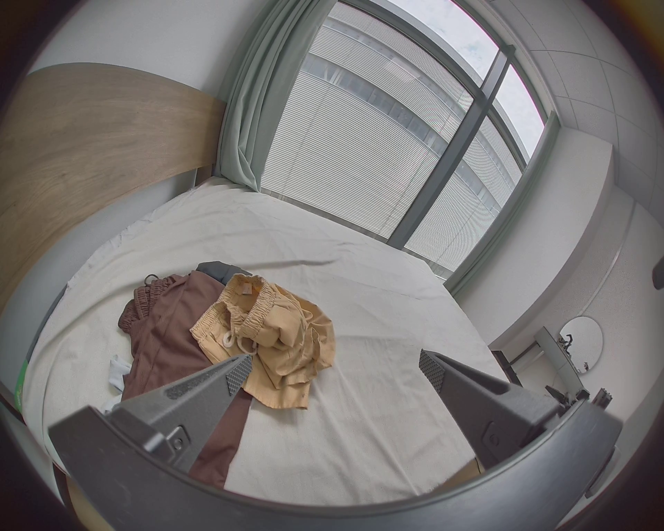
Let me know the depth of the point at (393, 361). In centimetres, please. ~51.1 cm
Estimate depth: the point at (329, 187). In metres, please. ~1.271 m
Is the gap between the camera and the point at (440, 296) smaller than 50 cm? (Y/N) N
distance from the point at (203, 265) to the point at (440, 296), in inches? ~54.6 in
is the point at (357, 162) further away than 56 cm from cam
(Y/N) Y
